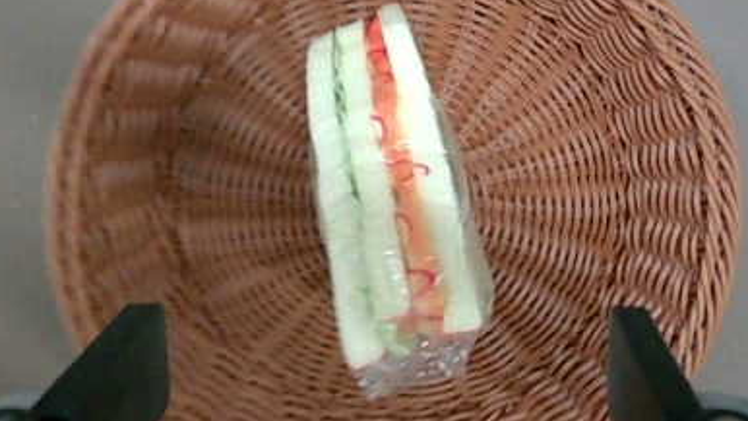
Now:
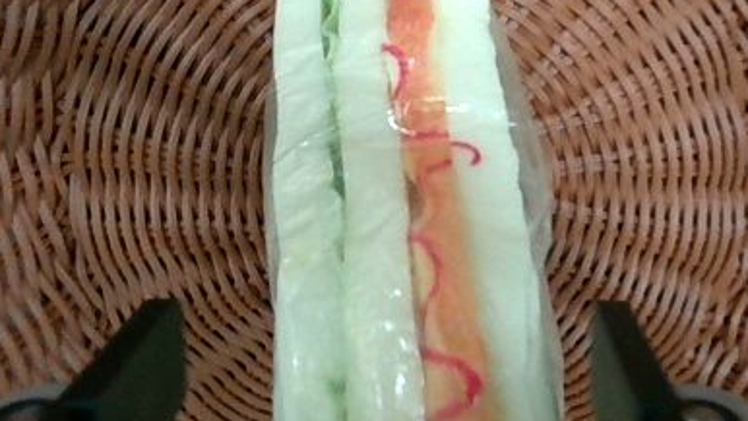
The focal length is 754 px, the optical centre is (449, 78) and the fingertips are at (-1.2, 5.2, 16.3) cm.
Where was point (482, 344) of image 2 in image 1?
[435, 261]
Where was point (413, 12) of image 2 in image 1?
[386, 95]
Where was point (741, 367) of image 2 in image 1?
[624, 297]
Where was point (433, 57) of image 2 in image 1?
[399, 119]
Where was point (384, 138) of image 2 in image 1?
[377, 166]
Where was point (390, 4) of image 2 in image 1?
[373, 92]
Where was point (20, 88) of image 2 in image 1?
[147, 163]
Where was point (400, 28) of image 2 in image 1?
[380, 105]
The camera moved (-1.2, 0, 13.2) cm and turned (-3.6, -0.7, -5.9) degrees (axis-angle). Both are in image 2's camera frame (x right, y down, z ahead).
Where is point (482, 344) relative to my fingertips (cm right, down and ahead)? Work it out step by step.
Same point in image 1: (435, 261)
Lens distortion: small
Without the rotation = (435, 261) rotated by (3.6, 0.7, 5.9) degrees = (428, 210)
Disparity in y = 210 − 344 = -134 px
Pixels from centre = 210 − 78 = 132 px
Depth = (focal length × move down − pixels from centre × move ahead) / disparity = (754 × 0 − 132 × 13.2) / (-134) = (0 − 1742.4) / (-134) = -1742.4 / (-134) = 13.0 cm
Right of the camera = (x − centre x) × depth / focal length = (482 − 449) × 13.0 / 754 = 0.6 cm
Down from the camera = (y − centre y) × depth / focal length = (344 − 78) × 13.0 / 754 = 4.6 cm
Offset = (right, down, depth) − fingertips = (0.6, 4.6, 13.0) − (-1.2, 5.2, 16.3) = (1.8, -0.6, -3.3) cm
Between the fingers? maybe
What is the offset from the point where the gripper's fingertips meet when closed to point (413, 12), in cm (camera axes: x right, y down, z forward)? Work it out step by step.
Same point in image 1: (386, 95)
Lens distortion: small
Without the rotation = (386, 95) rotated by (3.6, 0.7, 5.9) degrees = (396, 42)
Disparity in y = 42 − 12 = 30 px
Pixels from centre = 42 − 78 = -36 px
Depth = (focal length × move down − pixels from centre × move ahead) / disparity = (754 × 0 − (-36) × 13.2) / 30 = (0 − (-475.2)) / 30 = 475.2 / 30 = 15.8 cm
Right of the camera = (x − centre x) × depth / focal length = (413 − 449) × 15.8 / 754 = -0.8 cm
Down from the camera = (y − centre y) × depth / focal length = (12 − 78) × 15.8 / 754 = -1.4 cm
Offset = (right, down, depth) − fingertips = (-0.8, -1.4, 15.8) − (-1.2, 5.2, 16.3) = (0.4, -6.6, -0.5) cm
Between the fingers? no
